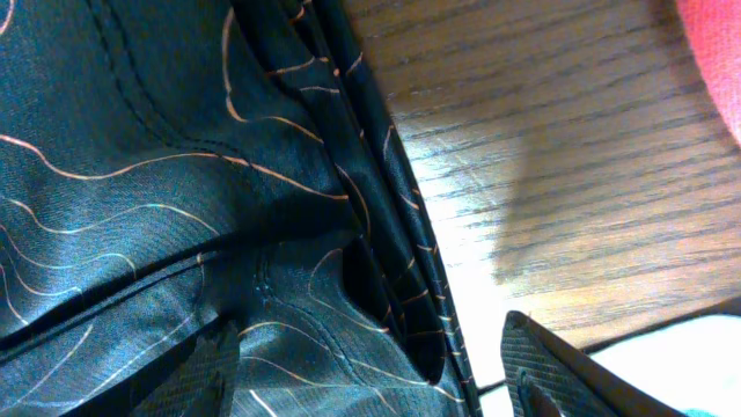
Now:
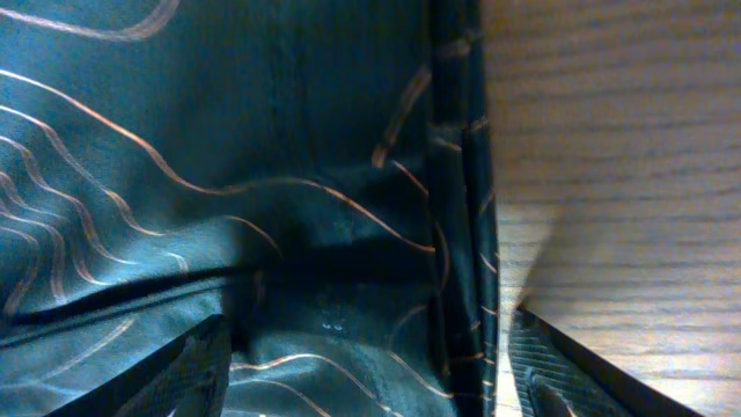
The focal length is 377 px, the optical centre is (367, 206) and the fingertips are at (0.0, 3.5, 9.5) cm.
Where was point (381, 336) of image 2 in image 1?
[302, 285]
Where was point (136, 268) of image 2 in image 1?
[80, 272]
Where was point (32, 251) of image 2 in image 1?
out of view
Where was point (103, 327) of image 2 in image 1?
[66, 337]
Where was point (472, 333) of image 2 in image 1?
[411, 270]
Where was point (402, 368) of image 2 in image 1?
[335, 313]
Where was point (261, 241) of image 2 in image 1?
[189, 222]
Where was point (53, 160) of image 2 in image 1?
out of view
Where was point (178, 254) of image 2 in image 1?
[117, 252]
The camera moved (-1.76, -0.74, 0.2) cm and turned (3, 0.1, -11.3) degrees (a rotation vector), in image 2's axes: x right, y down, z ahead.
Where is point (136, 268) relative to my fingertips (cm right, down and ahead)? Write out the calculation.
In image 1: (80, 272)
Lens distortion: small
Without the rotation = (80, 272) rotated by (-3, -0.1, 11.3) degrees = (68, 234)
Disparity in x = 68 - 136 = -68 px
Pixels from centre = 68 - 367 = -299 px
Depth = (focal length * move right - pixels from centre * move ahead) / disparity = (377 * (-1.76) - (-299) * 0.2) / (-68) = (-663.52 - (-59.8)) / (-68) = -603.72 / (-68) = 8.9 cm
Right of the camera = (x - centre x) * depth / focal length = (136 - 367) * 8.9 / 377 = -5.5 cm
Down from the camera = (y - centre y) * depth / focal length = (268 - 206) * 8.9 / 377 = 1.5 cm
Offset = (right, down, depth) - fingertips = (-5.5, 1.5, 8.9) - (0.0, 3.5, 9.5) = (-5.5, -2.0, -0.6) cm
Would the fingertips close on that exact spot? no
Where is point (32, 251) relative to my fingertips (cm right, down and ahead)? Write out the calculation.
In image 1: out of view, so can't triangulate
Depth ~ 9.1 cm
Right of the camera = (x - centre x) * depth / focal length = (32 - 367) * 9.1 / 377 = -8.1 cm
Down from the camera = (y - centre y) * depth / focal length = (251 - 206) * 9.1 / 377 = 1.1 cm
Offset = (right, down, depth) - fingertips = (-8.1, 1.1, 9.1) - (0.0, 3.5, 9.5) = (-8.1, -2.4, -0.4) cm
Would the fingertips close on that exact spot? no
